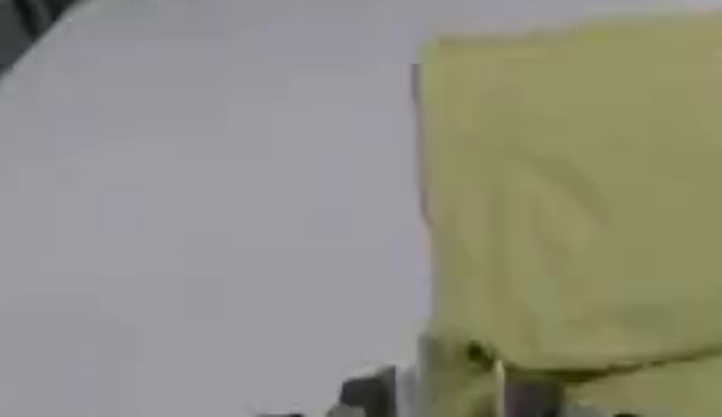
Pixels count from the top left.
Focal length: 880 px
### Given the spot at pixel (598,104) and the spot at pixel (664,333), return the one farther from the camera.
The spot at pixel (598,104).

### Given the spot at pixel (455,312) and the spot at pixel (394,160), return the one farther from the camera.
The spot at pixel (394,160).

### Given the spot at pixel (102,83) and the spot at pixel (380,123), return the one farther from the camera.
The spot at pixel (102,83).

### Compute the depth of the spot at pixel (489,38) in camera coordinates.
~18.8 in.

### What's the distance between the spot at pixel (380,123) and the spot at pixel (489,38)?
~3.7 in.

